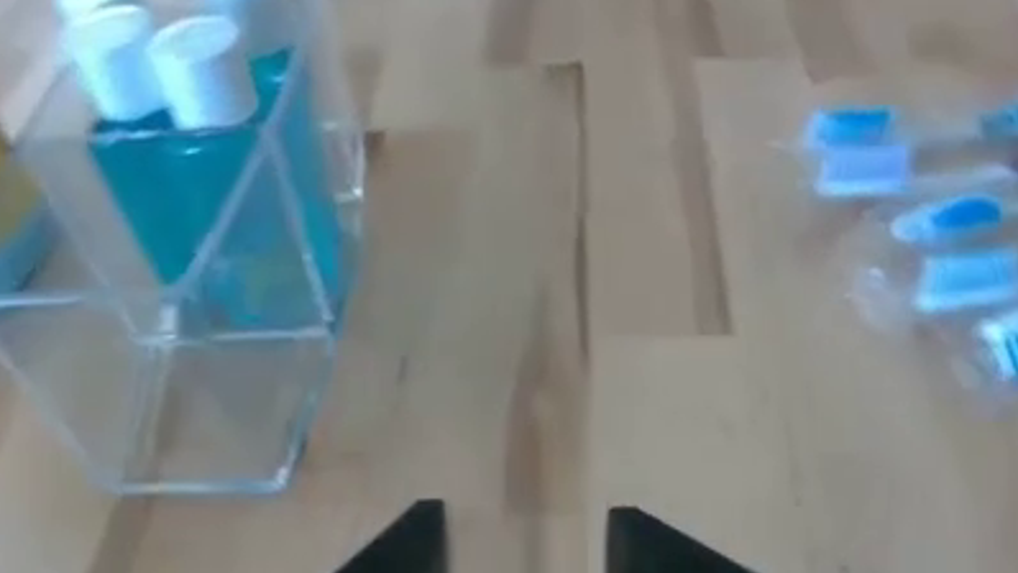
### Is the white cap at (198, 57) more than 0.05 metres in width?
No.

### What's the length of the vector from the toothbrush at (952, 218) to the white cap at (198, 57)?
~0.224 metres.

